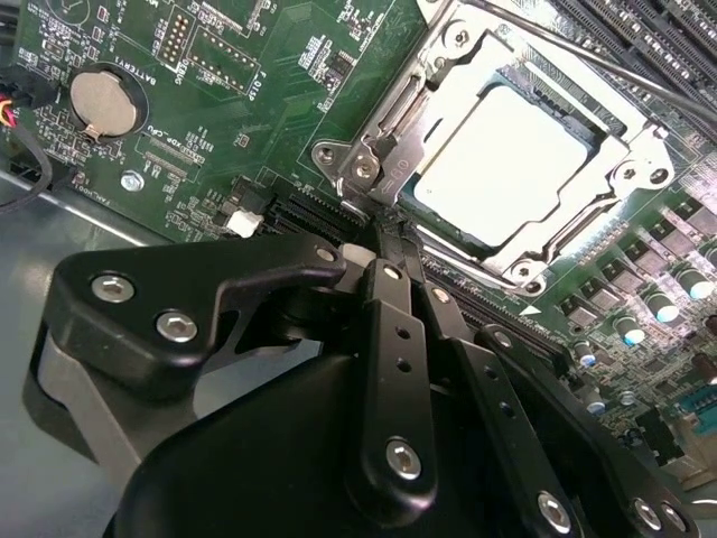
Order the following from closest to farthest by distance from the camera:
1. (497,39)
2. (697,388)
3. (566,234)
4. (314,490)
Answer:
(314,490) < (497,39) < (566,234) < (697,388)

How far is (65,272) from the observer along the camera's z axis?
0.224 feet

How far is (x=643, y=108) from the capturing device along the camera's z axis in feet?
0.434

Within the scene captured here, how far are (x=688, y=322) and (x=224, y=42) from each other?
0.200 metres

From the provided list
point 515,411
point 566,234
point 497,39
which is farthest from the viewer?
point 566,234

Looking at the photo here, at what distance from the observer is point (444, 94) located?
0.418 feet

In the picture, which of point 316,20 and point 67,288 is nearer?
point 67,288

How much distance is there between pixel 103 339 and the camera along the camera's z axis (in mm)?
64

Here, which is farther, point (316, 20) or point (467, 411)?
point (316, 20)

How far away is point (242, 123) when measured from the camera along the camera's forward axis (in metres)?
0.142

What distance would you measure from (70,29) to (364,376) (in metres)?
0.134

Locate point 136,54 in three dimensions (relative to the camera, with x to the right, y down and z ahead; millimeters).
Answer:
(-66, -64, 132)

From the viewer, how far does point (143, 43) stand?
0.130 meters

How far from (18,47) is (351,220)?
115 millimetres

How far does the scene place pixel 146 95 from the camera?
139mm

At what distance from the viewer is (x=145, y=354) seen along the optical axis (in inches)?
2.51

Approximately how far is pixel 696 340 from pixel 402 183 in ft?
0.468

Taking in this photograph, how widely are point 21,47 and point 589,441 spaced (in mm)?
185

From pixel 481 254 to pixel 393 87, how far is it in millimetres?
67

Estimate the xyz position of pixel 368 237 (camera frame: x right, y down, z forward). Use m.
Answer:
(0.004, -0.010, 0.146)

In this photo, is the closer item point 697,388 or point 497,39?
point 497,39

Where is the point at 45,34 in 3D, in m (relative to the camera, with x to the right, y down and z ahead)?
(-0.092, -0.069, 0.130)

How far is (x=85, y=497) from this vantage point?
24.2 cm
